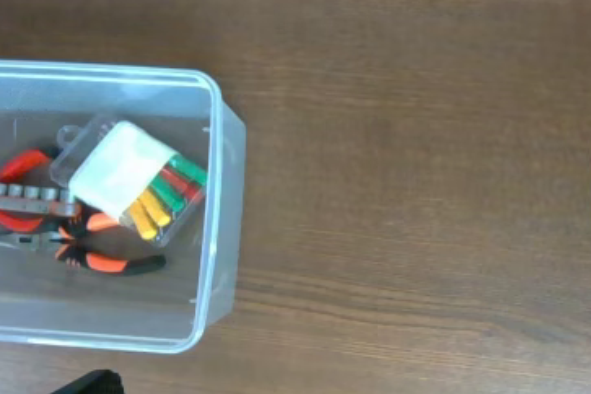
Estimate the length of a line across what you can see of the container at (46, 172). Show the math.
True size: about 18.8 cm
Endpoints: (39, 342), (52, 64)
Size in pixels = sqrt((52 - 39)^2 + (342 - 64)^2) = 278 px
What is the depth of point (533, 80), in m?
0.43
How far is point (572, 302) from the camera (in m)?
0.42
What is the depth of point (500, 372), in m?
0.42
